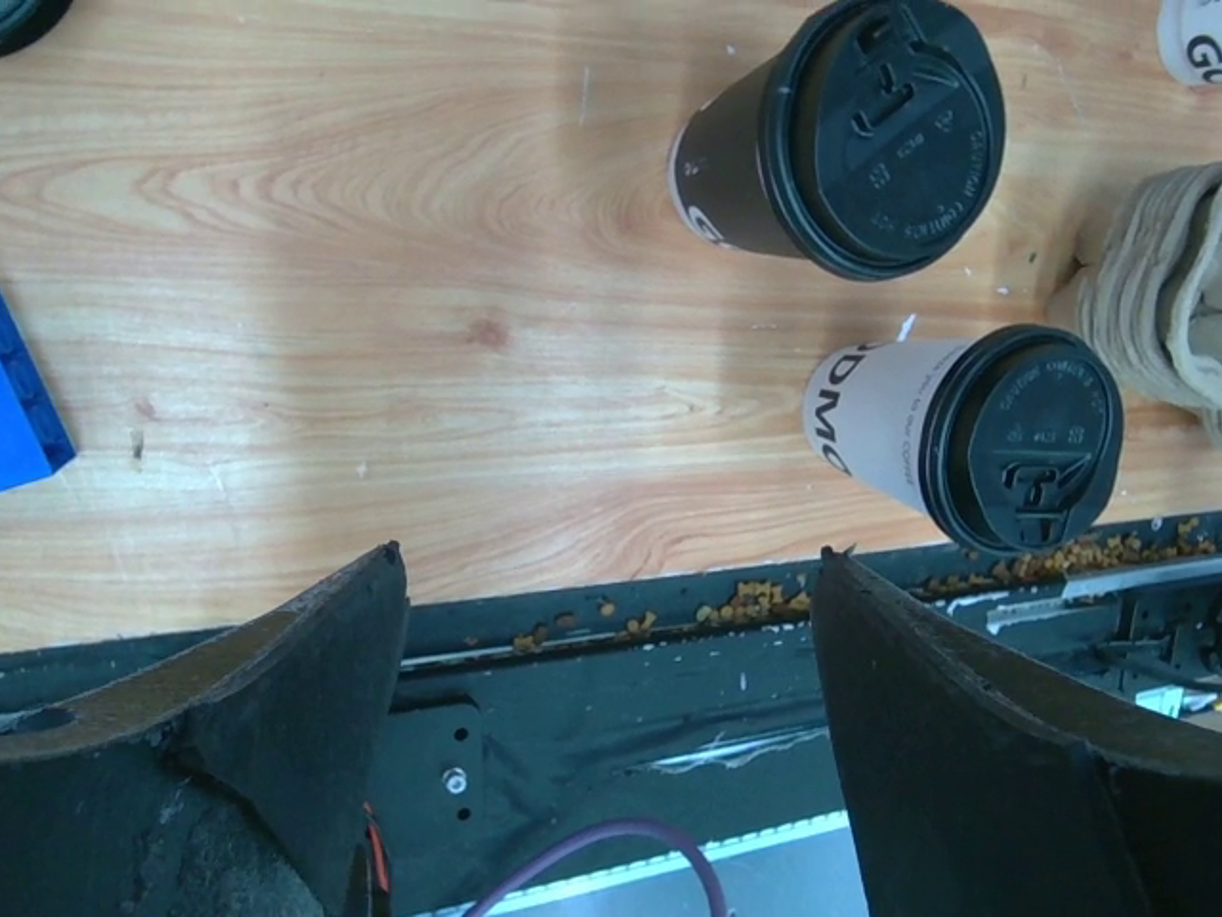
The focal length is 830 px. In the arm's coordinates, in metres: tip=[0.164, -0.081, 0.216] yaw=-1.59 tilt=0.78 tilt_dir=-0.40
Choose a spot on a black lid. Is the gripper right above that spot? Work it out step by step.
Black lid: at (1026, 419)
Spot straight below the gripper: (434, 422)
Error right in the picture ≈ 0.196 m
Error up in the picture ≈ 0.009 m
Picture right, in the arm's axes = (cos(yaw), sin(yaw)) = (cos(-1.59), sin(-1.59)) = (-0.019, -1.000)
Picture up, in the arm's axes = (-sin(yaw), cos(yaw)) = (1.000, -0.019)
Move = error right × picture right + error up × picture up = 0.196 × (-0.019, -1.000) + 0.009 × (1.000, -0.019) = (0.005, -0.196) m
Target = tip + move = (0.164, -0.081) + (0.005, -0.196) = (0.169, -0.277) m
Distance to move = √(0.005² + (-0.196)²) = 0.196 m
Lined up (within 0.02 m)? 0.196 ≥ 0.02, so no
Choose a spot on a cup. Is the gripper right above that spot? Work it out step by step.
Cup: at (835, 161)
Spot straight below the gripper: (434, 422)
Error right in the picture ≈ 0.105 m
Error up in the picture ≈ 0.091 m
Picture right, in the arm's axes = (cos(yaw), sin(yaw)) = (cos(-1.59), sin(-1.59)) = (-0.019, -1.000)
Picture up, in the arm's axes = (-sin(yaw), cos(yaw)) = (1.000, -0.019)
Move = error right × picture right + error up × picture up = 0.105 × (-0.019, -1.000) + 0.091 × (1.000, -0.019) = (0.089, -0.107) m
Target = tip + move = (0.164, -0.081) + (0.089, -0.107) = (0.253, -0.188) m
Distance to move = √(0.089² + (-0.107)²) = 0.139 m
Lined up (within 0.02 m)? 0.139 ≥ 0.02, so no
